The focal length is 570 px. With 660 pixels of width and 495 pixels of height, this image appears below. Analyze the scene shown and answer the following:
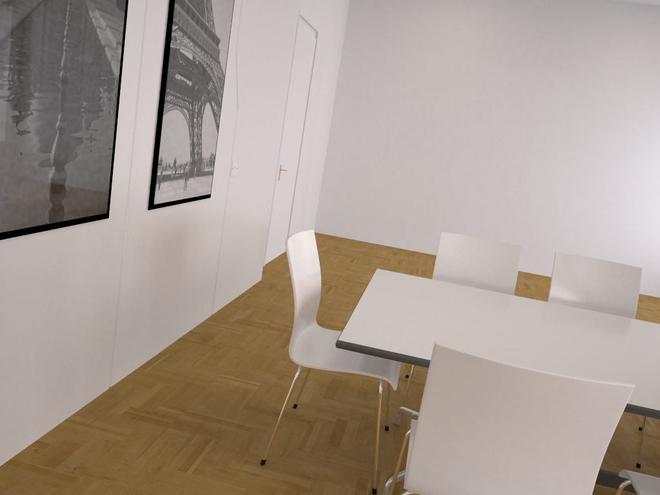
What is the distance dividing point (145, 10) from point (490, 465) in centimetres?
226

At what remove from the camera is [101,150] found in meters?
2.35

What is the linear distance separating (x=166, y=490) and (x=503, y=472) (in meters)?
1.29

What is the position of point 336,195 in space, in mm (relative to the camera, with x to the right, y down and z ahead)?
(85, -555, 7949)

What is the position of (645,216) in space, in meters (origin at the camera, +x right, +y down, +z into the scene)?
(3.99, -0.24, 7.23)

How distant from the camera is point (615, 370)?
2.05 m

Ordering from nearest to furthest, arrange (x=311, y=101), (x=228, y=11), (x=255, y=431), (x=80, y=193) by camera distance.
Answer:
(x=80, y=193) → (x=255, y=431) → (x=228, y=11) → (x=311, y=101)

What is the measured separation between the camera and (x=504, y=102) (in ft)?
24.1

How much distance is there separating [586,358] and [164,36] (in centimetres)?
231

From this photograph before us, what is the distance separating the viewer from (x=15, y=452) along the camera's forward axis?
219 cm

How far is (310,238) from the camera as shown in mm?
2687

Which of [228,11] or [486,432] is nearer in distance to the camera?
[486,432]

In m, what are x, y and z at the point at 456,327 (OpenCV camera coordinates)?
(0.50, 0.36, 2.27)

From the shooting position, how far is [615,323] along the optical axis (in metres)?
2.73

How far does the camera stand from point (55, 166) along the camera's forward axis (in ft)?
6.84

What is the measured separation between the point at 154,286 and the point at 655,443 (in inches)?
114

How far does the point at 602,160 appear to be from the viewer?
7235 mm

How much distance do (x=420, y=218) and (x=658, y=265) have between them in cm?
306

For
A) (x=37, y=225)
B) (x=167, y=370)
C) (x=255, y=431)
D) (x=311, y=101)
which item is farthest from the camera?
(x=311, y=101)

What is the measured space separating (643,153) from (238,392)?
6320mm

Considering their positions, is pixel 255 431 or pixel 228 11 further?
pixel 228 11

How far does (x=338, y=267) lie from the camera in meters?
6.18

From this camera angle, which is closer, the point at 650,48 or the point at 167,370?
the point at 167,370
